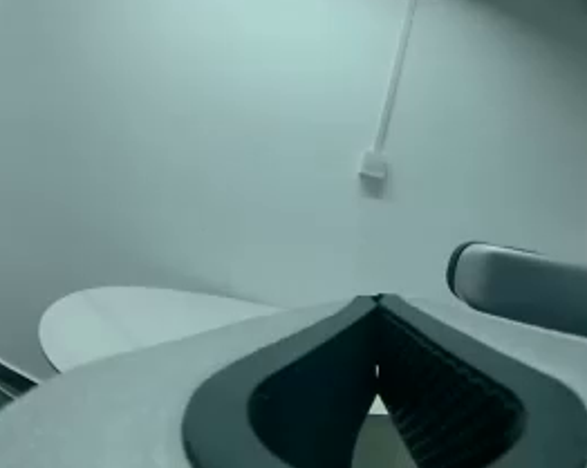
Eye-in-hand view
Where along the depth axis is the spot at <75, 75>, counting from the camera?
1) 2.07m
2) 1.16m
2) 1.16m
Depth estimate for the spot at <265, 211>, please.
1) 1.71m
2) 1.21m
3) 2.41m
2) 1.21m
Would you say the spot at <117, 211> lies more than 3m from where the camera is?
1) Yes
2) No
2) No
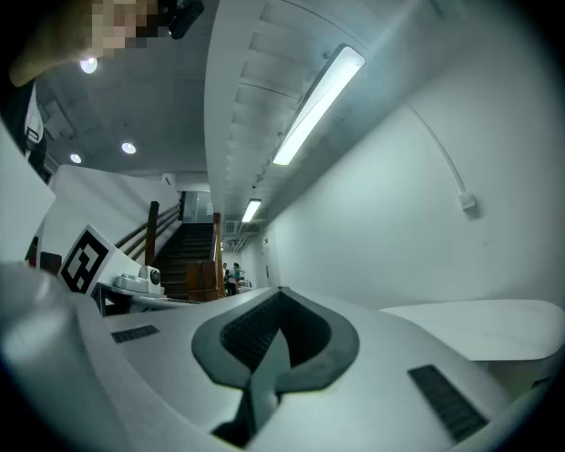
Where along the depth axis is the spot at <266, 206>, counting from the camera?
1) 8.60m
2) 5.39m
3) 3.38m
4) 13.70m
3) 3.38m
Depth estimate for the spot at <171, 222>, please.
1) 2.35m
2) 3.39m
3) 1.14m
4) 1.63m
2) 3.39m
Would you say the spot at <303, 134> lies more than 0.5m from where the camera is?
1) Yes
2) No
1) Yes
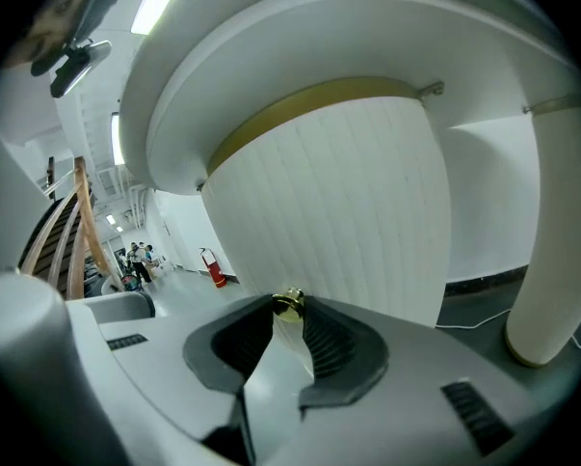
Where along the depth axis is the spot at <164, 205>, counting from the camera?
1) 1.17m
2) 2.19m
2) 2.19m
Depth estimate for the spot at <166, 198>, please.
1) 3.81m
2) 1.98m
2) 1.98m
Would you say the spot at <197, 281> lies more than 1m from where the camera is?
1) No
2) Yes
2) Yes
